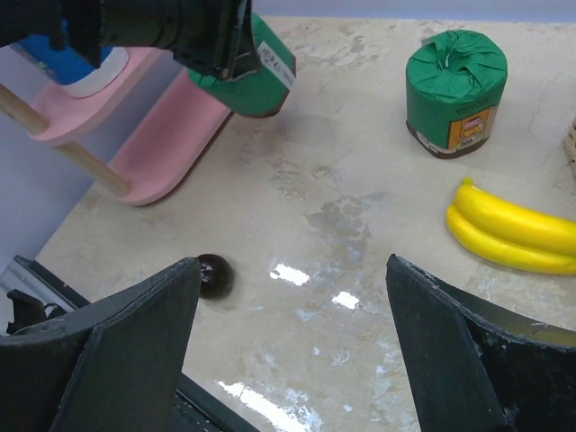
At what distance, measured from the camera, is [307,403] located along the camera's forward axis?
40.0 centimetres

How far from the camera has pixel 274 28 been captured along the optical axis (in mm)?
774

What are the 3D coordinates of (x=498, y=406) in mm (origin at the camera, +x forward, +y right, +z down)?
(67, 39, 35)

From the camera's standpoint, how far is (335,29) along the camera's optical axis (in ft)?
2.307

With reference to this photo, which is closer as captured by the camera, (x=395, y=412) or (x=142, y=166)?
(x=395, y=412)

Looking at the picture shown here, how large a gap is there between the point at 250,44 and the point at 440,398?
1.248ft

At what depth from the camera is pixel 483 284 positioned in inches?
15.65

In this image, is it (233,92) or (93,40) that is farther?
(233,92)

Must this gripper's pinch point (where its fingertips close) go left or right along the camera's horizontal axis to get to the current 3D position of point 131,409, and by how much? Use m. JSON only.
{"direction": "left", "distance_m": 0.040}

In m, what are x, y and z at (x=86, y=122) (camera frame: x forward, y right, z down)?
(0.472, -0.281, -0.133)

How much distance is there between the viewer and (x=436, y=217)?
45.2 cm

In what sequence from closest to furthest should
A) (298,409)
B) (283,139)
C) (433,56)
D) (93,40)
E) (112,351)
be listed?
(112,351), (93,40), (298,409), (433,56), (283,139)

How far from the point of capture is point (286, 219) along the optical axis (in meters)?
0.527

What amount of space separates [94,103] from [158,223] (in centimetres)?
21.3

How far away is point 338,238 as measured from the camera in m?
0.485

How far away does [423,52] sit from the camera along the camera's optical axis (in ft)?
1.450

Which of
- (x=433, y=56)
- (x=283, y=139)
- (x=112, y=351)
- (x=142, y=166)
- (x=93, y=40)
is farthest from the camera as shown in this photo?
(x=142, y=166)

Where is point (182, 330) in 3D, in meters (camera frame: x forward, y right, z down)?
(0.125, -0.040, 0.039)

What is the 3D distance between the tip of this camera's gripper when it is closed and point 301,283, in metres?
0.328

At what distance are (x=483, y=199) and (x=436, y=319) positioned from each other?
0.332 metres

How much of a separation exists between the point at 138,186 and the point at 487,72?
55.8 centimetres

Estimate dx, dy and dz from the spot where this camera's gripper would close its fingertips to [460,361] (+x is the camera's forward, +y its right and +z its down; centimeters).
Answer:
(-6.8, 4.0, 1.5)

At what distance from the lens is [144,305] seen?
0.095 meters

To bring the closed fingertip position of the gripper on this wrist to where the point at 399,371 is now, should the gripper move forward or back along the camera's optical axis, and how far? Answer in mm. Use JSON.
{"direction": "forward", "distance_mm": 235}

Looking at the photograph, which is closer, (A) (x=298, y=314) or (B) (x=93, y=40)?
(B) (x=93, y=40)

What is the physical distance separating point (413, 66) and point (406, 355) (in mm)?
412

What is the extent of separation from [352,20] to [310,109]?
0.775ft
